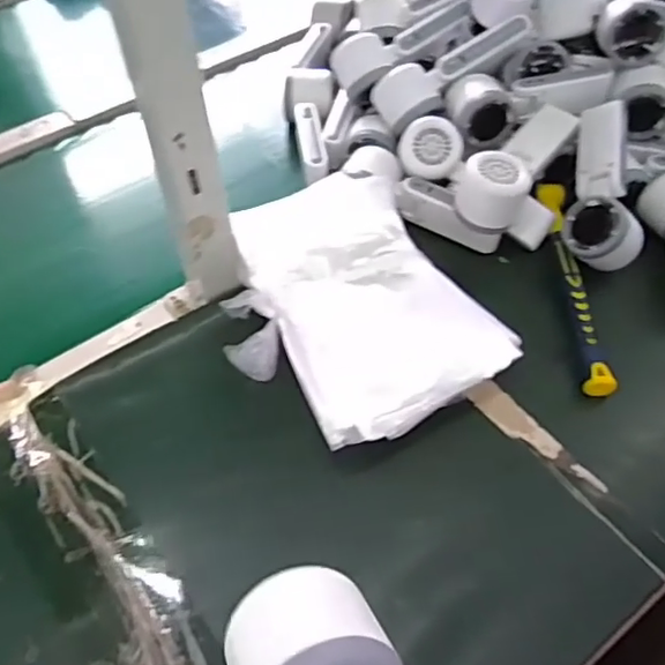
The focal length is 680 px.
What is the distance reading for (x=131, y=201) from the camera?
73.4 centimetres

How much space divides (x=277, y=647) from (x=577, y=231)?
1.620 feet

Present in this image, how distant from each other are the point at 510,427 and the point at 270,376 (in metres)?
0.198

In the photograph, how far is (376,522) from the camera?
527 mm

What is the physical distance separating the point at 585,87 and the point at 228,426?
1.586 feet

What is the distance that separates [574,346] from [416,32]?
38.1cm

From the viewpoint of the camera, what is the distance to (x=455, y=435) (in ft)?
1.799

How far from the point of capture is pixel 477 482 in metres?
0.529

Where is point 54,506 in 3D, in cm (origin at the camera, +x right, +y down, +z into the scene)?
(-20.8, 13.0, 51.0)

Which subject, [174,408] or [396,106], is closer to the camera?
[174,408]

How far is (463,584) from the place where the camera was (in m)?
0.497

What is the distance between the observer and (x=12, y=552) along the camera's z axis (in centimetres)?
49.5

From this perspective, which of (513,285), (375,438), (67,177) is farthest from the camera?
(67,177)

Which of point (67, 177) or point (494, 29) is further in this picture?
point (67, 177)

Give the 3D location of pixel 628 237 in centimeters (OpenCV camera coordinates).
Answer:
(26.0, -8.4, 59.9)

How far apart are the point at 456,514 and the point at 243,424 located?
0.183 m

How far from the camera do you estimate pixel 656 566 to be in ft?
1.576

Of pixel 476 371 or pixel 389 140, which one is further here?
pixel 389 140

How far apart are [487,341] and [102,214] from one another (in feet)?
1.412

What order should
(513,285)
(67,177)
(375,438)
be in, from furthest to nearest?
(67,177) → (513,285) → (375,438)

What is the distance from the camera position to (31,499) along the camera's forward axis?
0.516 m

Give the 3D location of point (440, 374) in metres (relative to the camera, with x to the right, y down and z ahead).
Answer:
(0.083, 0.032, 0.521)

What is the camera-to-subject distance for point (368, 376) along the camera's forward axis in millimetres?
515
